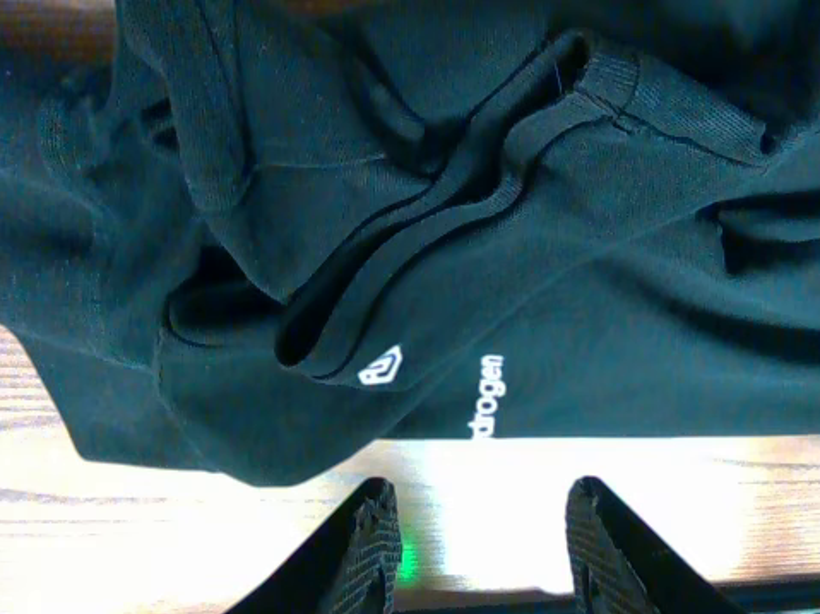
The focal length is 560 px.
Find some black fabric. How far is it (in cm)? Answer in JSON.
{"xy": [625, 219], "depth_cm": 18.1}
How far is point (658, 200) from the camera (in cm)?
17.4
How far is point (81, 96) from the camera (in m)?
0.149
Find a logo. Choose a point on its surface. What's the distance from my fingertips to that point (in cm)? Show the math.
Where the fingertips would meet: at (477, 504), depth ≈ 9.5 cm
Logo: at (379, 375), depth ≈ 20.2 cm
Ahead = object depth - fingertip depth = 20.2 - 9.5 = 10.7 cm
Right of the fingertips ≈ -3.7 cm
Down from the fingertips ≈ -0.9 cm
Total distance = √(ahead² + right² + down²) = √(10.7² + (-3.7)² + (-0.9)²) = 11.4 cm
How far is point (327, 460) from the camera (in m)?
0.233
